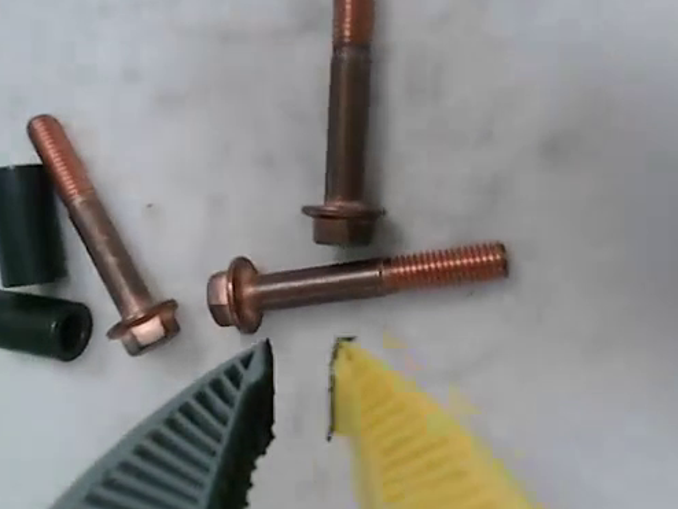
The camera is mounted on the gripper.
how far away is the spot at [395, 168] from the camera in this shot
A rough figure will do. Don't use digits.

sixteen centimetres

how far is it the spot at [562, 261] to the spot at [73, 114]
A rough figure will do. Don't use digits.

fourteen centimetres

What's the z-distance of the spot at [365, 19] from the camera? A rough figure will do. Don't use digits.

fifteen centimetres

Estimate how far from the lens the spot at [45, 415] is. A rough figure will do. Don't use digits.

twenty-one centimetres

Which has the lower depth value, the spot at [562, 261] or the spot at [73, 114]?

the spot at [562, 261]

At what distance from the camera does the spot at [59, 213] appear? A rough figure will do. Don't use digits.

eighteen centimetres

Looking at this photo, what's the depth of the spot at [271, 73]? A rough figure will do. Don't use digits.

sixteen centimetres

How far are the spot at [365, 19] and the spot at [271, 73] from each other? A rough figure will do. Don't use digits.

three centimetres

